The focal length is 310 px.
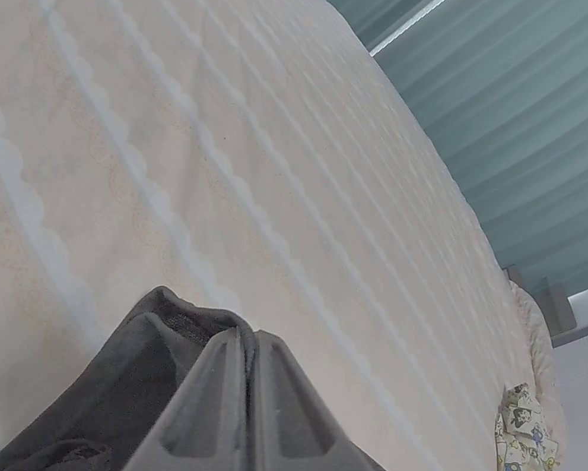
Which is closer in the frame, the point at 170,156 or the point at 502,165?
the point at 170,156

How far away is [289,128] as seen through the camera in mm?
360

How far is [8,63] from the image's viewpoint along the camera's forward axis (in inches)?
4.95

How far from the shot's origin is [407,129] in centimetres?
91.7

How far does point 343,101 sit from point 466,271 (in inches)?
20.63

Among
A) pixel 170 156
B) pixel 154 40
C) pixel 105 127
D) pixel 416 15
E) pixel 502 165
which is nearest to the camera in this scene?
pixel 105 127

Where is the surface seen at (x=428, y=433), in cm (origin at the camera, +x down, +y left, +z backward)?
(24.7, -16.9, -34.8)

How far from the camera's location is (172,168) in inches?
8.23

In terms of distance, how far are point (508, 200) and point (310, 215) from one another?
162.0 centimetres

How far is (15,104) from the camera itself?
0.417ft

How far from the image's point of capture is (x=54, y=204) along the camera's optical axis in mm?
137

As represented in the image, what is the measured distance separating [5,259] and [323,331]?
23.9cm

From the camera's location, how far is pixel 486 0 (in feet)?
3.437

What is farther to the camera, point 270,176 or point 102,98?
point 270,176

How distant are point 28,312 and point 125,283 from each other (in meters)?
0.055

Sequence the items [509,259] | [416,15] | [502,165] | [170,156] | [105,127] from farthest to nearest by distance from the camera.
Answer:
1. [509,259]
2. [502,165]
3. [416,15]
4. [170,156]
5. [105,127]

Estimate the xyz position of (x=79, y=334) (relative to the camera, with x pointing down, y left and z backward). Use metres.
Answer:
(0.054, 0.104, -0.131)

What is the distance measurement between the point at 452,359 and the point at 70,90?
1.971 ft

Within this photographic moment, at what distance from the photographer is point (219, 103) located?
0.277 m

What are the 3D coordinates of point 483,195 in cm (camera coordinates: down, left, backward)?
(-17.5, -101.0, -152.0)

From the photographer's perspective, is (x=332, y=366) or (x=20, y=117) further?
(x=332, y=366)

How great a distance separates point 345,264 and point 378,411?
0.154 meters

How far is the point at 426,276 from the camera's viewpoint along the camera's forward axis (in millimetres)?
510
